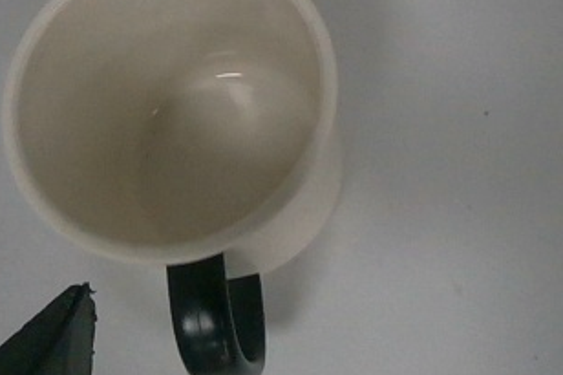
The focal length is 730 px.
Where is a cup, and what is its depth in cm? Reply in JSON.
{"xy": [174, 85], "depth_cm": 29.2}
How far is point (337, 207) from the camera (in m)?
0.275
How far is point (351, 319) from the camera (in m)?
0.261
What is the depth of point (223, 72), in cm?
29.6
